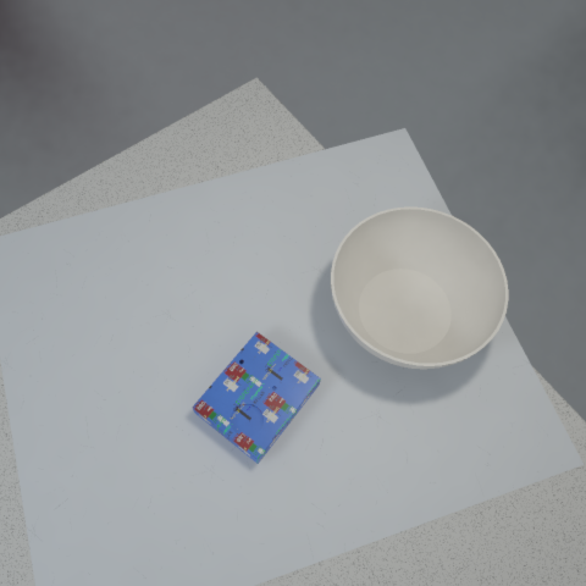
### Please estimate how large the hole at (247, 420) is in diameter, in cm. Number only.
3

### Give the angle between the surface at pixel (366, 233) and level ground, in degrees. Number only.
72

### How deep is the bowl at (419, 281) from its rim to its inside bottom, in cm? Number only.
7

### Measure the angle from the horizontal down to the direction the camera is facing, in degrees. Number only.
65

